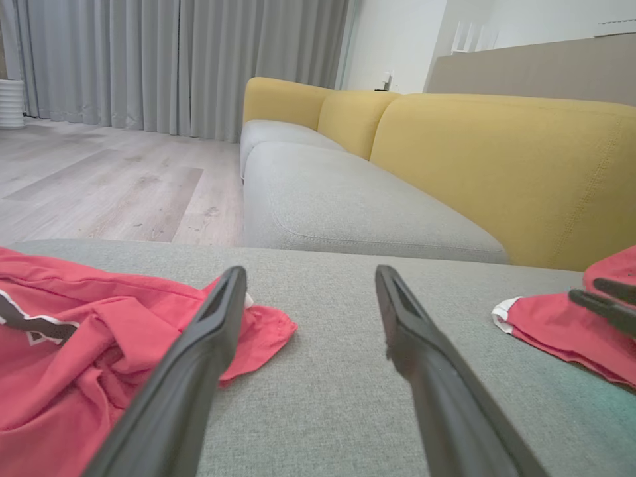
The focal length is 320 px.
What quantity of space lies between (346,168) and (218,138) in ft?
9.097

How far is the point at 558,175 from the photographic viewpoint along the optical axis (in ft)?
2.293

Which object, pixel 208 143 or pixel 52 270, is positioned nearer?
pixel 52 270

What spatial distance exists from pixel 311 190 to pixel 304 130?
1.675 meters

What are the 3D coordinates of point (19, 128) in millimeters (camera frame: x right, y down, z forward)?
(-2381, -881, 2469)

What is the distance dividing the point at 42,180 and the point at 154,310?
1845 mm

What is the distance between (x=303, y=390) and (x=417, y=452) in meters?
0.078

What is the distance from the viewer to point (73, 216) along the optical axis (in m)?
1.236

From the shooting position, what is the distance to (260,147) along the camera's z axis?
141.6 centimetres

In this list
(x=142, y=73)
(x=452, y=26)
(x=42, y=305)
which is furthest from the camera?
(x=142, y=73)

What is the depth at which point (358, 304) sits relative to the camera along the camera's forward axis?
0.321 m

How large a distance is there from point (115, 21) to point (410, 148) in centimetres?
314.3

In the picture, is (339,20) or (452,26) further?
(339,20)

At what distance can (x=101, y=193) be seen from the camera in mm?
1507

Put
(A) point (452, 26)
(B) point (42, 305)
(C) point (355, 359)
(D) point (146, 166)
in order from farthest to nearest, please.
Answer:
(D) point (146, 166) → (A) point (452, 26) → (C) point (355, 359) → (B) point (42, 305)

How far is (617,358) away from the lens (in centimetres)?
28.1

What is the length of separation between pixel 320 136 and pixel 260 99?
0.863 meters

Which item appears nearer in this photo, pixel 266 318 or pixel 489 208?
pixel 266 318

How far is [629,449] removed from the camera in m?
0.211

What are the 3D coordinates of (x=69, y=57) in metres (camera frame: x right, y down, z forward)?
(-2.286, -1.671, 2.899)

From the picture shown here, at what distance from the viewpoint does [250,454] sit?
0.171 m

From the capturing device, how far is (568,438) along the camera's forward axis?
0.212m

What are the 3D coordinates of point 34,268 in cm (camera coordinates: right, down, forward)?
(-18.3, 1.9, 19.8)
